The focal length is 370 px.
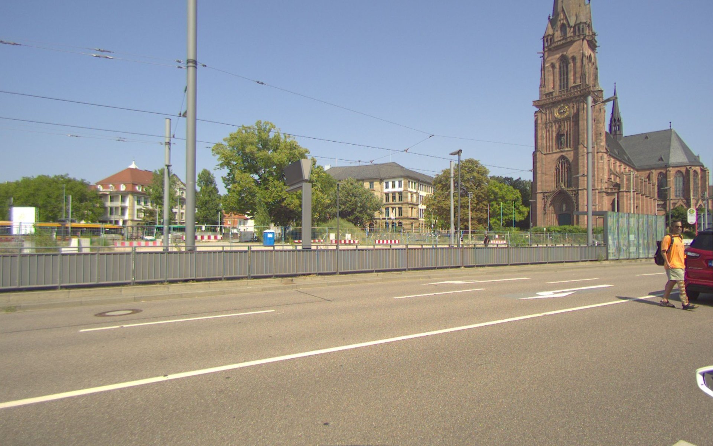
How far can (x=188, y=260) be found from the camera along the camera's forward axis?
383 inches

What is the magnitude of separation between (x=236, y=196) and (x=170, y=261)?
5360 centimetres

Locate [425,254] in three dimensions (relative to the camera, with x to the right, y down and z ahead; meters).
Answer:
(2.49, 1.05, 13.89)

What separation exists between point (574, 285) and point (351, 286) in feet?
19.9

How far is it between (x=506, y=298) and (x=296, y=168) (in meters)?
7.24

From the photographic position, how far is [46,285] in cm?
837

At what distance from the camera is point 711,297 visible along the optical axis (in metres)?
8.08

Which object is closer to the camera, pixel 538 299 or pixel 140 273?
pixel 538 299

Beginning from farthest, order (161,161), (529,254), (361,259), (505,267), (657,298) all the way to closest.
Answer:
(161,161) → (529,254) → (505,267) → (361,259) → (657,298)

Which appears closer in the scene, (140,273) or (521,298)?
(521,298)

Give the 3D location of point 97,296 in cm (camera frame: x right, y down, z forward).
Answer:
(-586, 151, 819)

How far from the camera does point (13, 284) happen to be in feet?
26.0

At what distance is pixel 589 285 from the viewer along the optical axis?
1024 cm

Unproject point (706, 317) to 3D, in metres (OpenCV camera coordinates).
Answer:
(5.97, 1.51, 6.29)

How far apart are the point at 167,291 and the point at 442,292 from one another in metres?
6.72

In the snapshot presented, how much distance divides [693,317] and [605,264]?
1441cm

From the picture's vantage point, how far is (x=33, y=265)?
814 cm

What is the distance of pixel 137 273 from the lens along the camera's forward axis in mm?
9117

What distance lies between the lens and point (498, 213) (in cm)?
7892

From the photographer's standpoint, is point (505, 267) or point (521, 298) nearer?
point (521, 298)

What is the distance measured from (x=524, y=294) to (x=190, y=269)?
843 centimetres

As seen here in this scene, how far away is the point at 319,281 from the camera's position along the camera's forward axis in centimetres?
1101

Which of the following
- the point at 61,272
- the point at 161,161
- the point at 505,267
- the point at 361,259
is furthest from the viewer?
the point at 161,161
